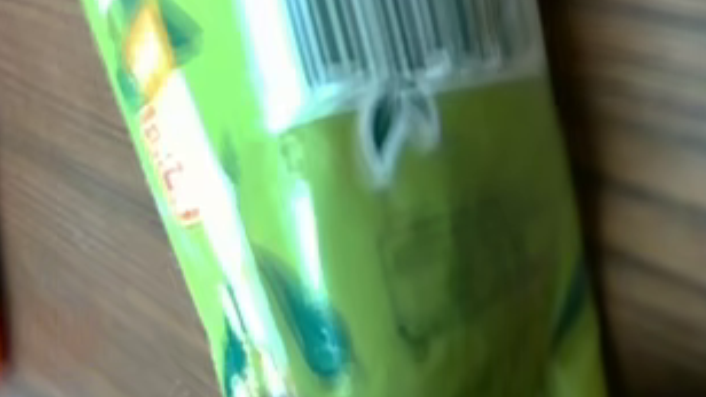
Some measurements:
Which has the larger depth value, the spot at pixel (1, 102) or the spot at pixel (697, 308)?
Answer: the spot at pixel (1, 102)
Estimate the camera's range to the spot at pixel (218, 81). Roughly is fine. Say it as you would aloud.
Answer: three inches
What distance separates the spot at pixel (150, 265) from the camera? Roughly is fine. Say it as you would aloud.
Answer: seven inches
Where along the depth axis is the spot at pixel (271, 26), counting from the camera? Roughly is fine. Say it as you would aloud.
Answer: three inches
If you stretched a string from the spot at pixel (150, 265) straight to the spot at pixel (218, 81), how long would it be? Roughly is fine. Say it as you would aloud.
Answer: five inches
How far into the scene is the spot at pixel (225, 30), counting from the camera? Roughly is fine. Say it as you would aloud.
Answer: three inches
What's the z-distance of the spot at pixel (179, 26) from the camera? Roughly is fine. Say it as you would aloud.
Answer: three inches
